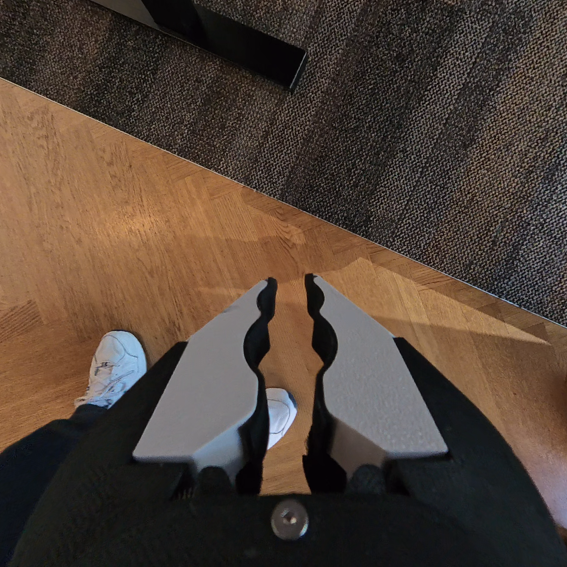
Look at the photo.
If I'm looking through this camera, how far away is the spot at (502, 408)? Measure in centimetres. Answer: 58.4cm
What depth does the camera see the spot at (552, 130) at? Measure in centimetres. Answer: 59.5cm
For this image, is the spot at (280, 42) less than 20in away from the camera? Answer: nope
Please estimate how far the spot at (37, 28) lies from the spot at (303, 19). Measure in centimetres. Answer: 59.6cm
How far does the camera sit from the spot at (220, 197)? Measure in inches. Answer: 26.8in
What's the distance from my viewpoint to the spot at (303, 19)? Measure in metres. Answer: 0.672m
